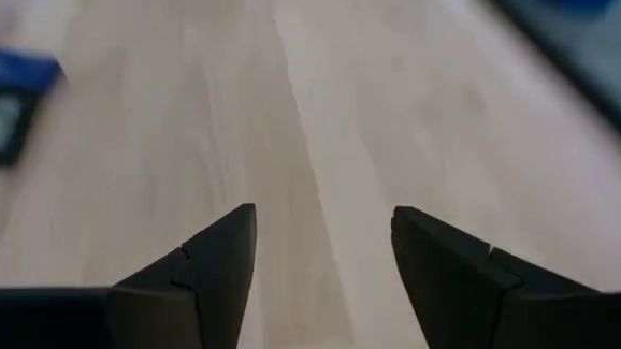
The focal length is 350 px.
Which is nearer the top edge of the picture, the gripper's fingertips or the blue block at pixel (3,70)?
the blue block at pixel (3,70)
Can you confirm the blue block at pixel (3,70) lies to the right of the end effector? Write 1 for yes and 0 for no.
0
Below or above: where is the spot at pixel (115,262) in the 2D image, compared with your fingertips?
below
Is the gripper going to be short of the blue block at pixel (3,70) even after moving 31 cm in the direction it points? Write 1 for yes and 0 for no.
0
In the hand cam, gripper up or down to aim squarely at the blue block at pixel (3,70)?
up
